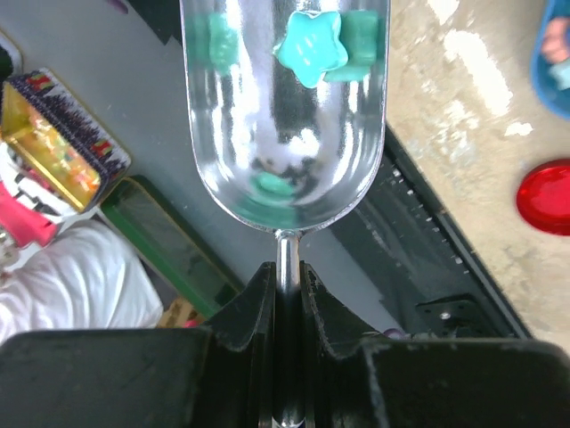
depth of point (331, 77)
4.2 in

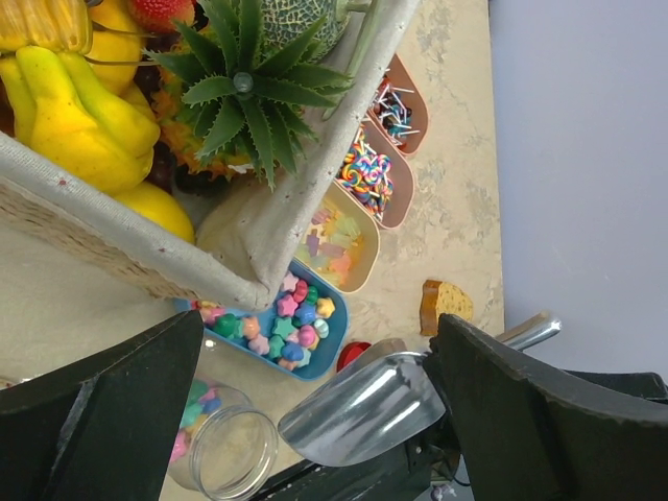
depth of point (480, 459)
4.1 in

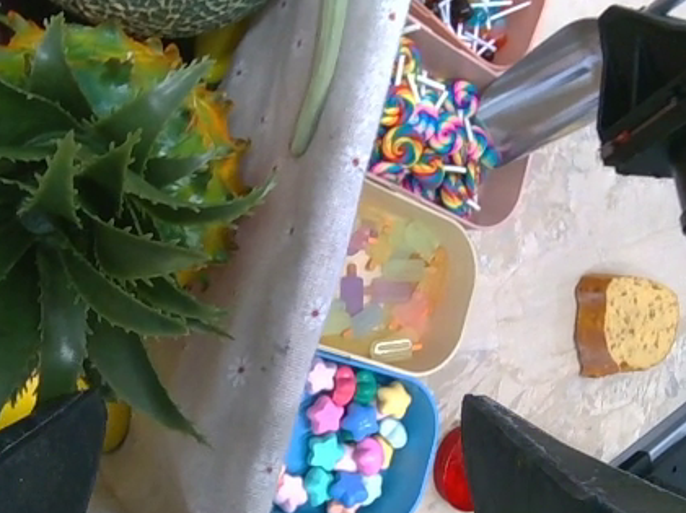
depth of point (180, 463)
7.7 in

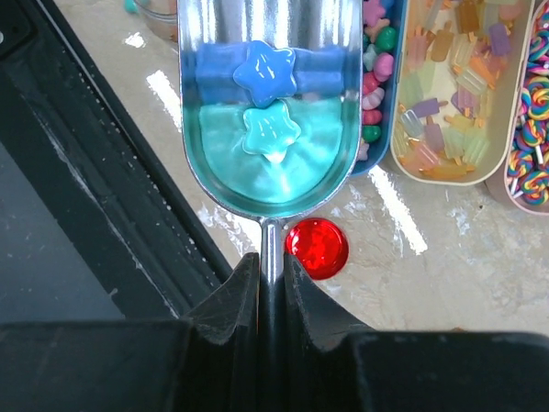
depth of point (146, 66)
14.0 in

